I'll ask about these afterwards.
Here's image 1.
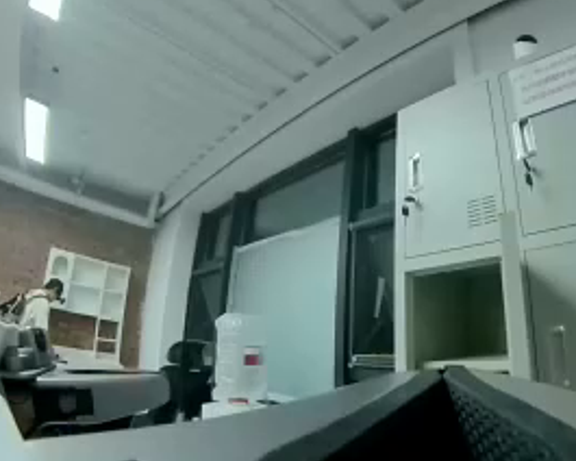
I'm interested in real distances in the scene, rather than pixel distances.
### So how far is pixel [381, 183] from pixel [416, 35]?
0.92 m

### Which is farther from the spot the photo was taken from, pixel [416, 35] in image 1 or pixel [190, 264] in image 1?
Pixel [190, 264] in image 1

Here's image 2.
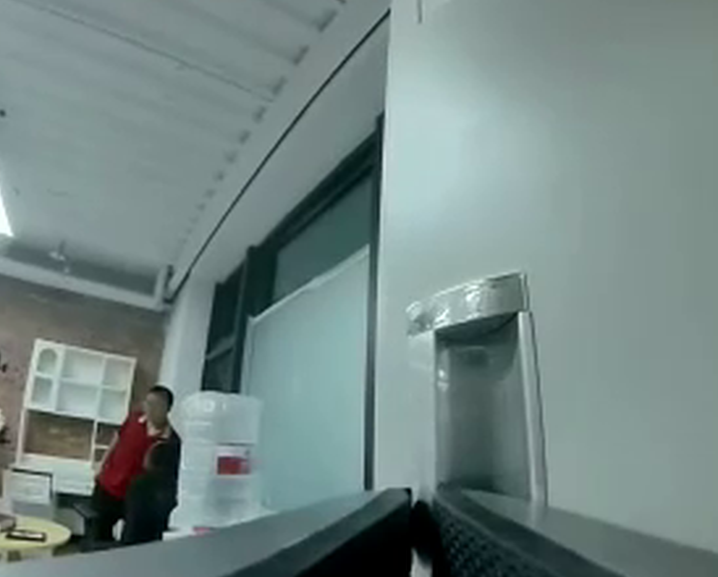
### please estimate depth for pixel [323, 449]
1.64 m

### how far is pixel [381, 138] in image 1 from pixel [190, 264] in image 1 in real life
2.86 m

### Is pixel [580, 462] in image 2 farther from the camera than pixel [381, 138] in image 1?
Nope

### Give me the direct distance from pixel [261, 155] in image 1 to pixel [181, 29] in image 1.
1.14 m

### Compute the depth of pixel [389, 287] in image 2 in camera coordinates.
0.17 m

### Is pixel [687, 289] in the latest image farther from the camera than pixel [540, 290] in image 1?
Nope

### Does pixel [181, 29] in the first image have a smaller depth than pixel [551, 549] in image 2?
Nope

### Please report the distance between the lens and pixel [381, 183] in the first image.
2.02 m

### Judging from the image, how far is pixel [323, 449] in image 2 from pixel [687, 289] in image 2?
1.72 m

